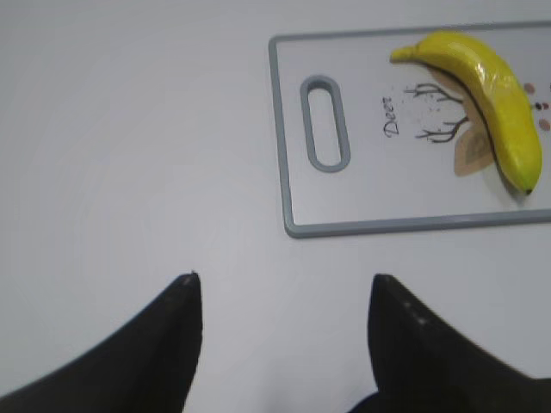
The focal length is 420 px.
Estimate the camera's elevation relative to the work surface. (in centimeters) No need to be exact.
34 cm
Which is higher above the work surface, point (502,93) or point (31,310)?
point (502,93)
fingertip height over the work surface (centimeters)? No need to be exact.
22 cm
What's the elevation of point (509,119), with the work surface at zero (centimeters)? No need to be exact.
3 cm
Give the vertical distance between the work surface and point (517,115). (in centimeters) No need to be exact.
4 cm
